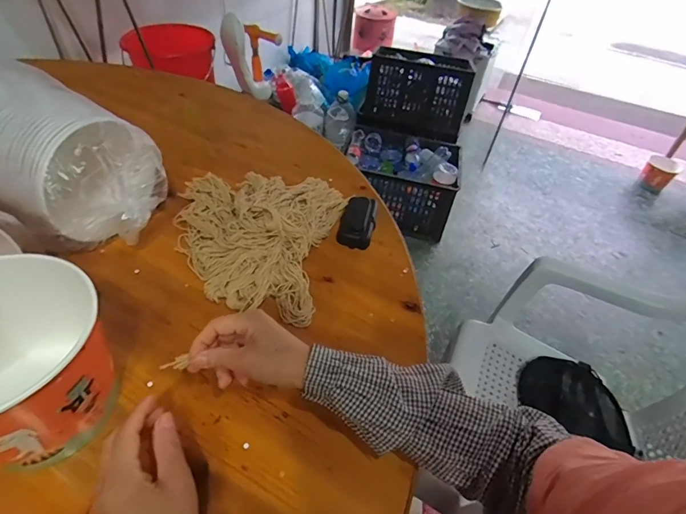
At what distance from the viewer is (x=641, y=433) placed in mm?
812

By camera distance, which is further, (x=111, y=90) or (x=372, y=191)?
(x=111, y=90)

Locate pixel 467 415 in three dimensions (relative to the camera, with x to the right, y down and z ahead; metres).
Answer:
(0.118, 0.150, 0.389)

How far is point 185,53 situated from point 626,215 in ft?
6.99

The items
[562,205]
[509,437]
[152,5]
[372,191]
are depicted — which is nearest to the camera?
[509,437]

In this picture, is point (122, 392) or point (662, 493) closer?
point (662, 493)

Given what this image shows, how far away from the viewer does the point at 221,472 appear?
38.9 cm

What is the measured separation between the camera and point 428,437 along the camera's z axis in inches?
14.97

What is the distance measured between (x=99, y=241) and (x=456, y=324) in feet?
4.00

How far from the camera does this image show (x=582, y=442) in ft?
1.07

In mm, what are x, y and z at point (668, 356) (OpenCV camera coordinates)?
(1158, 355, 1462)

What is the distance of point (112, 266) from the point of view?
0.55 meters

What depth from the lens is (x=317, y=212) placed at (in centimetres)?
61.9

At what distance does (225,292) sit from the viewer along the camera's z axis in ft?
1.69

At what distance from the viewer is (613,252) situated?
6.089ft

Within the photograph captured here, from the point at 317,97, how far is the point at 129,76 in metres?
1.33

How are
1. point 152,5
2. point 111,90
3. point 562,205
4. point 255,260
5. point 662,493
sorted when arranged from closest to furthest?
point 662,493 < point 255,260 < point 111,90 < point 152,5 < point 562,205

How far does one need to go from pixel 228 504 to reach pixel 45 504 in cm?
15.9

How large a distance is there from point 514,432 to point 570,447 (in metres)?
0.06

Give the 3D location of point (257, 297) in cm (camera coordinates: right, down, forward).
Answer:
(-10.6, 5.1, 50.8)

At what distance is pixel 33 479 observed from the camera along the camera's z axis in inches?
14.62

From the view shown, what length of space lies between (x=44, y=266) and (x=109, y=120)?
0.711ft

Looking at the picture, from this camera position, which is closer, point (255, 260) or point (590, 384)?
point (255, 260)
